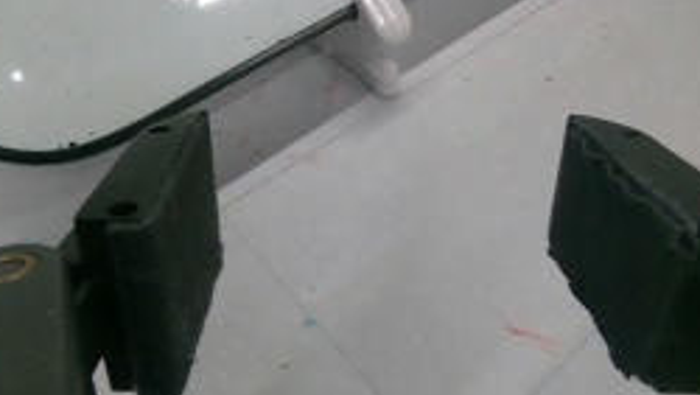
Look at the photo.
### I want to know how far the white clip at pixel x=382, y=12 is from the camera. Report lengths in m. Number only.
0.176

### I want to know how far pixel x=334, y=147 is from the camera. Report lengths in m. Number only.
0.188

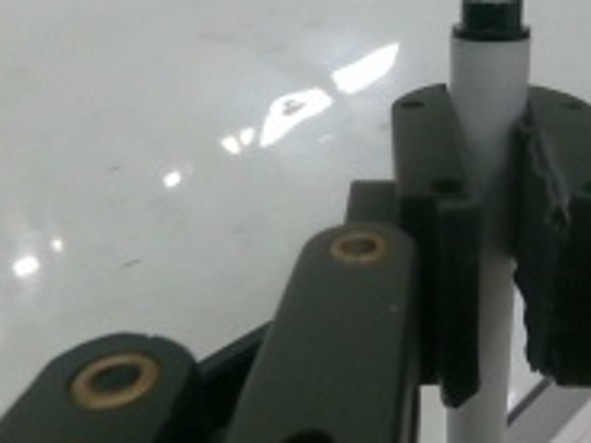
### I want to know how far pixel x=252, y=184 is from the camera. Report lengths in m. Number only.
0.215

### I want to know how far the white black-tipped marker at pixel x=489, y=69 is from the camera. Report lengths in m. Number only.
0.101

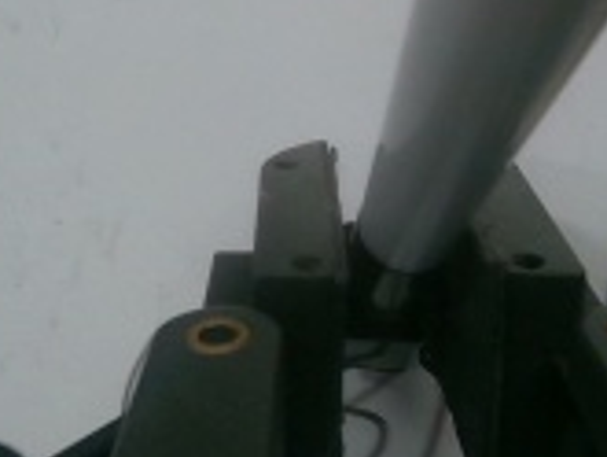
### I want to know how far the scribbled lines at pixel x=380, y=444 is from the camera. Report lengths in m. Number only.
0.102

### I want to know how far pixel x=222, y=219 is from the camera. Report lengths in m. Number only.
0.141

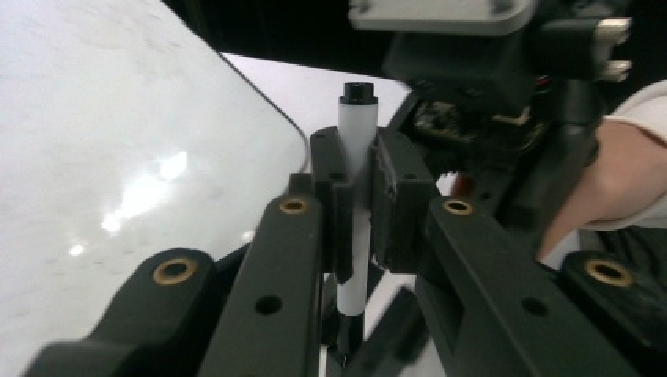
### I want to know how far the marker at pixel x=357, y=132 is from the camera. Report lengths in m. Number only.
0.107

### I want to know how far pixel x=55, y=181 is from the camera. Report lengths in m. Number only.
0.182

